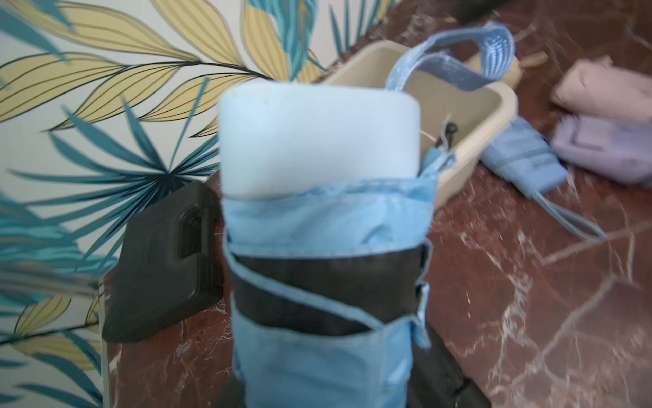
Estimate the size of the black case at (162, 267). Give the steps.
Actual size: about 22.8 cm
Endpoints: (162, 199), (162, 329)
Size in the image = 329 - 199 = 130 px
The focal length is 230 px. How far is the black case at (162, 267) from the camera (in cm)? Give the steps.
Distance = focal length * actual size / size in the image = 230 * 22.8 / 130 = 40.3 cm
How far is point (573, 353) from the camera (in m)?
0.230
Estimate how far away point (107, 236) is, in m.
0.527
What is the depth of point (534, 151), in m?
0.298
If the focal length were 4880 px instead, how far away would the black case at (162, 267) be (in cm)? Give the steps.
Distance = focal length * actual size / size in the image = 4880 * 22.8 / 130 = 855.9 cm
